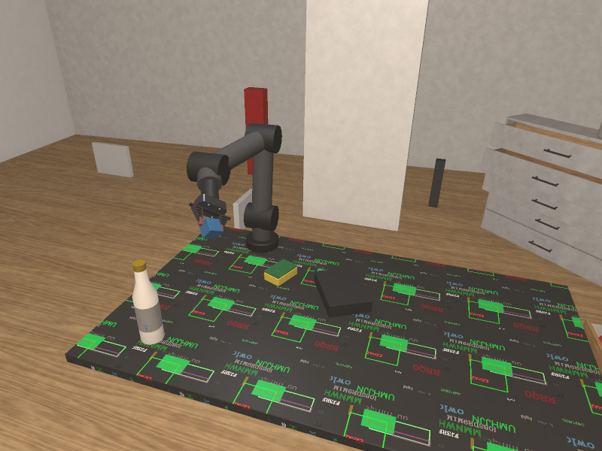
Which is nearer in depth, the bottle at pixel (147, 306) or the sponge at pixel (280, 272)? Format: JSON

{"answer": "bottle"}

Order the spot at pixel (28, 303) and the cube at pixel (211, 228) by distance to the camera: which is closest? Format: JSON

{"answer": "cube at pixel (211, 228)"}

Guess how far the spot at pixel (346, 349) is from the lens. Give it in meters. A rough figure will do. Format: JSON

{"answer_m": 1.1}

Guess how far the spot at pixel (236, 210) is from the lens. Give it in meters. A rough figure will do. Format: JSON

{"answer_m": 2.8}

